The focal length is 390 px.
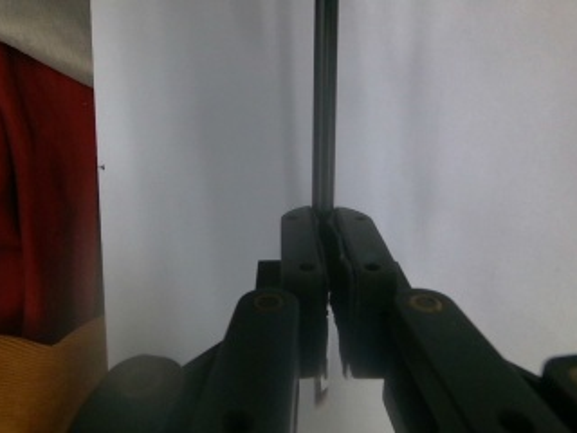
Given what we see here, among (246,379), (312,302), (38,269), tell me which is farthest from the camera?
(38,269)

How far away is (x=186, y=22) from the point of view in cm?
15.9

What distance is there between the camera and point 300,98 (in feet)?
0.507

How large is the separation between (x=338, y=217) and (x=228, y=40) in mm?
101

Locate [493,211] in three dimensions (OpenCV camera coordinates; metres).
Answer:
(0.077, -0.002, 0.147)

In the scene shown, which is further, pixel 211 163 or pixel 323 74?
pixel 211 163

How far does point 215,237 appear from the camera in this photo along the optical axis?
0.525ft

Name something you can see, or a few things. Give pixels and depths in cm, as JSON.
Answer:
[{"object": "rod", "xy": [323, 109], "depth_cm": 8.6}]

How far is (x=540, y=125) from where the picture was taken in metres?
0.144

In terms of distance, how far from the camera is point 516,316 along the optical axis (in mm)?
147

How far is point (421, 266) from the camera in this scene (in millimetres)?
151

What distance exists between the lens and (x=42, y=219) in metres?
0.214

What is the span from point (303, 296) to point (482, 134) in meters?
0.109

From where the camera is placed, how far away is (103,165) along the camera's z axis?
0.540 feet

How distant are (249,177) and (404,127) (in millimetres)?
63

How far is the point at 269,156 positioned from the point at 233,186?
0.063 ft

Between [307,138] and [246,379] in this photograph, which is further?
[307,138]

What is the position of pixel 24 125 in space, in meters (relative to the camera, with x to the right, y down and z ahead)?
(-0.145, -0.050, 0.213)
